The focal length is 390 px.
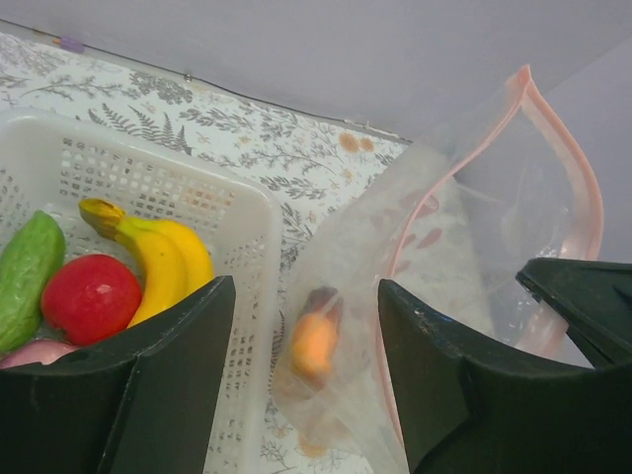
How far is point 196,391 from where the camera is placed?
10.2cm

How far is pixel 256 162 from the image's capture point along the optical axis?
551 millimetres

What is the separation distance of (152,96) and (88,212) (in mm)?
217

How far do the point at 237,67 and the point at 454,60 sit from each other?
0.330 meters

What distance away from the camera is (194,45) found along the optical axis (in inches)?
20.63

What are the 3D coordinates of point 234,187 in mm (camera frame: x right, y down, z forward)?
(-76, -55, 400)

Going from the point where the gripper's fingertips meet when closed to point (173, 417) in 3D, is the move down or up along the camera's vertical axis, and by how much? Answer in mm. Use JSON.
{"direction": "down", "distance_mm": 21}

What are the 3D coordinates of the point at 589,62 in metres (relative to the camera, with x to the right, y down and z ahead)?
(0.454, -0.287, 0.619)

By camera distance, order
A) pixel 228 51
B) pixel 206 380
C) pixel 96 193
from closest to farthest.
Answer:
1. pixel 206 380
2. pixel 96 193
3. pixel 228 51

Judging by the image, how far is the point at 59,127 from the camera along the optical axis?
0.332 metres

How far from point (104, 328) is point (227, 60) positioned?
407 millimetres

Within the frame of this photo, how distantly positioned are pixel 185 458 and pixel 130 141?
33.4cm

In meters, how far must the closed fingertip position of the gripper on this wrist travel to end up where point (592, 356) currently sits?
0.134

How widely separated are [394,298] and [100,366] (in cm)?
8.3

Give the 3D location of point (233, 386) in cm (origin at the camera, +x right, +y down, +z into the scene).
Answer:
(-6.8, 13.3, 35.3)

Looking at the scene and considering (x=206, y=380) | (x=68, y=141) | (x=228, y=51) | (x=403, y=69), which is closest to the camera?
(x=206, y=380)

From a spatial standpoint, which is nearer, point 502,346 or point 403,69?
point 502,346

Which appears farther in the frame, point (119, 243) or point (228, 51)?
point (228, 51)

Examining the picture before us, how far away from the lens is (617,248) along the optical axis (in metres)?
0.558

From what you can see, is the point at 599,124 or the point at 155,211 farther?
the point at 599,124

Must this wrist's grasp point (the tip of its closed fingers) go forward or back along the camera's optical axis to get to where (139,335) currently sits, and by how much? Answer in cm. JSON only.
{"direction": "back", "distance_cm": 6.1}

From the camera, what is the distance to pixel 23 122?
0.318 m

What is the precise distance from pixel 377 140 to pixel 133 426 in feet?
2.252

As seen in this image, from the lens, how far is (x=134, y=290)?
342 mm

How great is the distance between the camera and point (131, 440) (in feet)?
0.218

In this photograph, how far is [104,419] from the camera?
0.188ft

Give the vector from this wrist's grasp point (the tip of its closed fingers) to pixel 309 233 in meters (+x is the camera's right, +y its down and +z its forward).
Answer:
(0.003, -0.028, 0.401)
